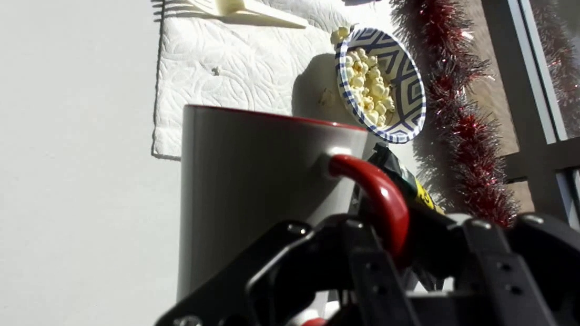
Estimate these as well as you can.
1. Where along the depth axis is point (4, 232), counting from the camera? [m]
0.246 m
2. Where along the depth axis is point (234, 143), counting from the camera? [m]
0.147 m
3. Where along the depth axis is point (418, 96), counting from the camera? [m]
0.484 m
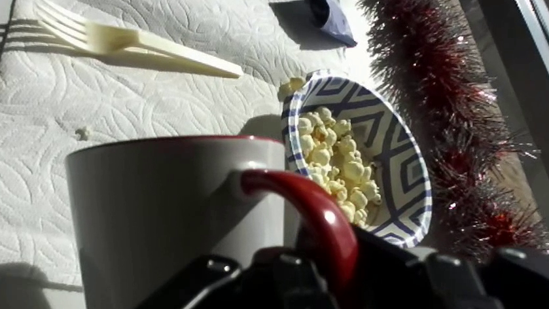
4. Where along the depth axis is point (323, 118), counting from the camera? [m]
0.391 m
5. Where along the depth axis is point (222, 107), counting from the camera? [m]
0.348 m
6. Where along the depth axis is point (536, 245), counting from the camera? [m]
0.424 m
